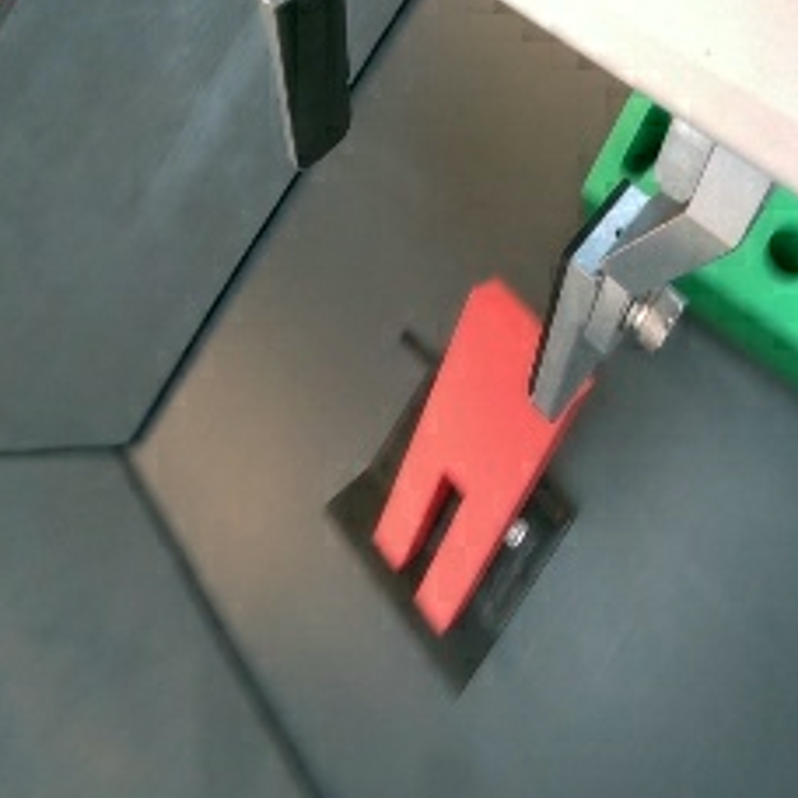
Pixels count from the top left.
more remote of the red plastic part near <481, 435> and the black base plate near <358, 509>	black base plate
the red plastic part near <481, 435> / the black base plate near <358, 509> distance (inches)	5
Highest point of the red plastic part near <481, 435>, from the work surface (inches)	4
